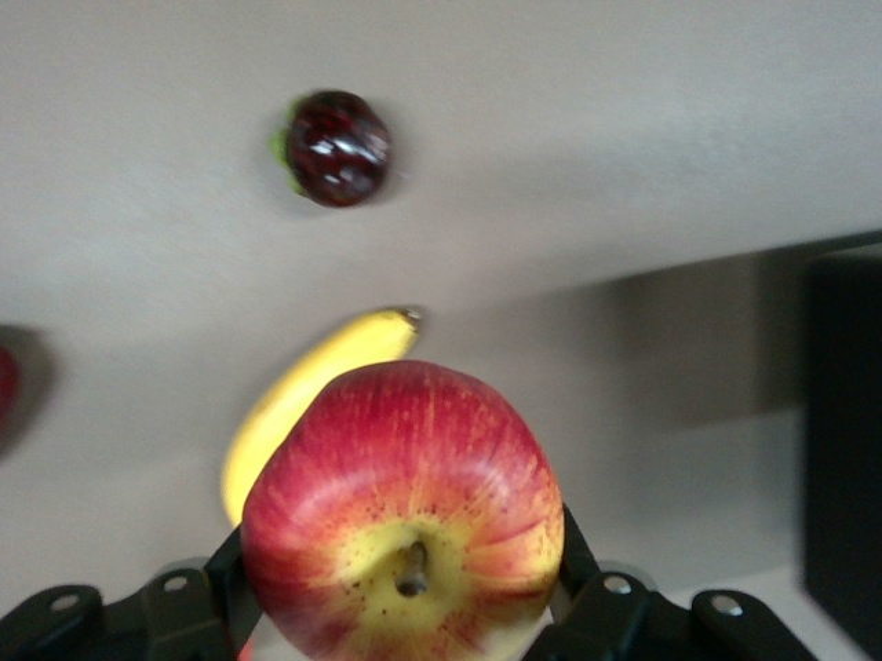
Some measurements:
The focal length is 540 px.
Of the banana and the plain red round fruit near 338,145, the one sitting further away is the banana.
The z-distance from the camera to the apple near 403,517 is 0.114 metres.
The real width of the plain red round fruit near 338,145 is roughly 0.054 metres.
